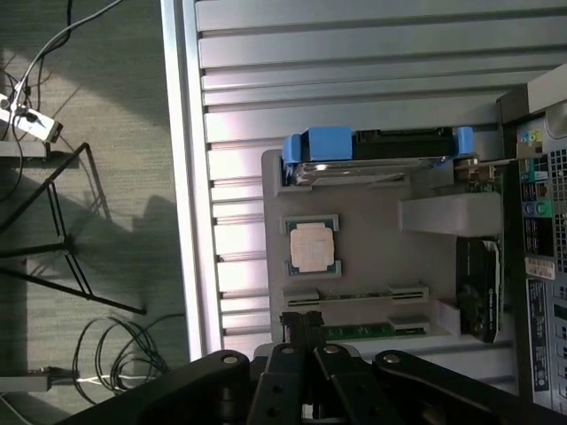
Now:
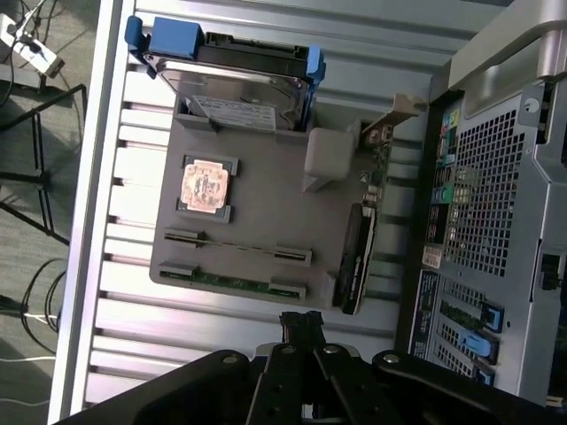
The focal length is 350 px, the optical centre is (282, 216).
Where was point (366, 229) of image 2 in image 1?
[493, 263]
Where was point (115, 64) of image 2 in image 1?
[194, 146]
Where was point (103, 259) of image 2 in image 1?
[223, 334]
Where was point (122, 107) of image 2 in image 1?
[210, 187]
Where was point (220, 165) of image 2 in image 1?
[322, 224]
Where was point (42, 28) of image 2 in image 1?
[34, 96]
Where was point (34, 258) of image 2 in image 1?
[75, 323]
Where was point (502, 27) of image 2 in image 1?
out of view
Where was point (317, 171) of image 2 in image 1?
[471, 232]
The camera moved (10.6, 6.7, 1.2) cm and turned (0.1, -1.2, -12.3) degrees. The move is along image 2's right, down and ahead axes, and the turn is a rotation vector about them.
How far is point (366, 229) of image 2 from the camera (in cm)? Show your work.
Match in image 1: (493, 263)
Lens distortion: small
Without the rotation = (493, 263) rotated by (-0.1, 1.2, 12.3) degrees = (488, 309)
Disparity in x = 488 − 366 = 122 px
Pixels from centre = 488 − 282 = 206 px
Depth = (focal length × move right − pixels from centre × move ahead) ÷ disparity = (350 × 10.6 − 206 × 1.2) ÷ 122 = (3710 − 247.2) ÷ 122 = 3462.8 ÷ 122 = 28.4 cm
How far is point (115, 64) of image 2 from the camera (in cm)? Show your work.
Match in image 1: (194, 146)
Lens distortion: small
Without the rotation = (194, 146) rotated by (-0.1, 1.2, 12.3) degrees = (218, 131)
Disparity in x = 218 − 115 = 103 px
Pixels from centre = 218 − 282 = -64 px
Depth = (focal length × move right − pixels from centre × move ahead) ÷ disparity = (350 × 10.6 − (-64) × 1.2) ÷ 103 = (3710 − (-76.8)) ÷ 103 = 3786.8 ÷ 103 = 36.8 cm
